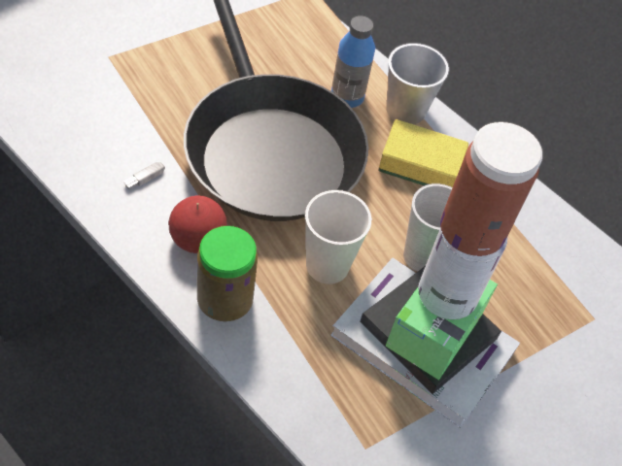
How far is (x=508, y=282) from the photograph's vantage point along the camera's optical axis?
1.147 metres

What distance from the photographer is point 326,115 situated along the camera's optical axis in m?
1.251

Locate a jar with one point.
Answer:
(226, 273)

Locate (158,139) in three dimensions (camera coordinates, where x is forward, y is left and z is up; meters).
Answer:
(1.219, 0.203, 0.125)

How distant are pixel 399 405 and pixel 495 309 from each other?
184 millimetres

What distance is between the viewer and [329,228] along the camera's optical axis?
1116 mm

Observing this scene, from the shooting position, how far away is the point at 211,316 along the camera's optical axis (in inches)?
41.86

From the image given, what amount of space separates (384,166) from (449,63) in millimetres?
1548

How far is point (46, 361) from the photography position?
2003 mm

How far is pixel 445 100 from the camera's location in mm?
2588

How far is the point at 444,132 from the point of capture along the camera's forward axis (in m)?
1.281

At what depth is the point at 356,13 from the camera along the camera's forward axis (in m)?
2.759

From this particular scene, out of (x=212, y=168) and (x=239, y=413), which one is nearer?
(x=212, y=168)

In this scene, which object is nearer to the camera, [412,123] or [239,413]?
[412,123]

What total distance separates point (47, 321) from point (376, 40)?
4.189 ft

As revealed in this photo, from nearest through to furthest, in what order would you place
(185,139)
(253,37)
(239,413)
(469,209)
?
1. (469,209)
2. (185,139)
3. (253,37)
4. (239,413)

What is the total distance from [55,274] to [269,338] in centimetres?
104.3

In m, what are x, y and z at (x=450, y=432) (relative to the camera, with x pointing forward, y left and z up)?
(1.022, -0.156, -0.224)

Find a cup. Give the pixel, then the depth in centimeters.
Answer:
[334,225], 111.2 centimeters
